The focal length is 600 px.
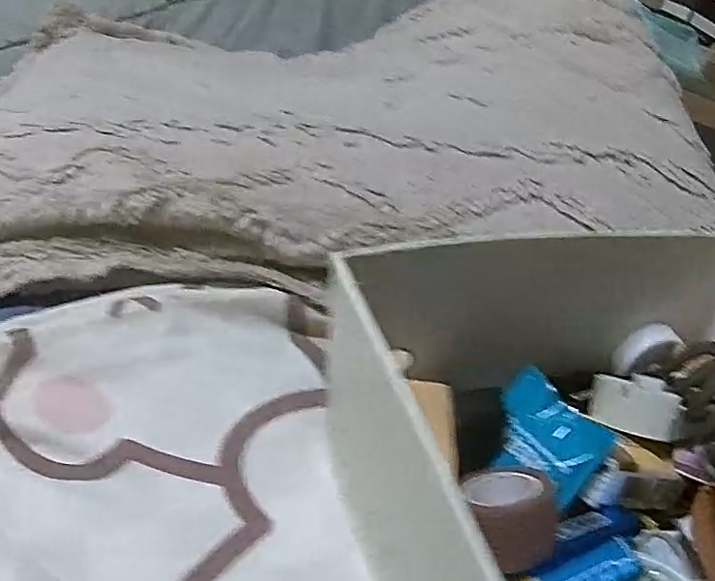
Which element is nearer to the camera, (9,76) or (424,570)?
(424,570)

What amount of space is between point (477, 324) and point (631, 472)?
0.336ft

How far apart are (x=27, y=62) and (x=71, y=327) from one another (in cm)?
43.1

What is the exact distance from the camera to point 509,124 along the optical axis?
39.0cm

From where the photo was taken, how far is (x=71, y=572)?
22.4 cm

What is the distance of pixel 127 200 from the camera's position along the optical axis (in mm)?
349

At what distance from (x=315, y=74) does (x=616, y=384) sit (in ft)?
1.297

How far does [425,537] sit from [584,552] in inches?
2.79

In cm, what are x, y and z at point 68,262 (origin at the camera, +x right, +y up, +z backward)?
(-18.5, 2.6, -35.5)

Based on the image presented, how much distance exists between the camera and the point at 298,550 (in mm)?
248

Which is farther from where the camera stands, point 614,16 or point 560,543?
point 614,16

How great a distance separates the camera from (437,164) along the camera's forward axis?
0.375 meters

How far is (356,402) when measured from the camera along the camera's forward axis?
0.230 m

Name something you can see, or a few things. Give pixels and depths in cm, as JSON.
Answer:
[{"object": "fluffy beige blanket", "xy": [266, 134], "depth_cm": 40.9}, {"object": "white container", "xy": [440, 542], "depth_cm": 16.1}]

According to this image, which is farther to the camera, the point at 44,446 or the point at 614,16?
the point at 614,16

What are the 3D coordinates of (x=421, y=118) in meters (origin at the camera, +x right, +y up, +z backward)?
(0.044, 0.124, -0.412)

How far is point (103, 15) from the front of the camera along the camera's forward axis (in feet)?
2.015

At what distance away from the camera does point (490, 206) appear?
350 millimetres
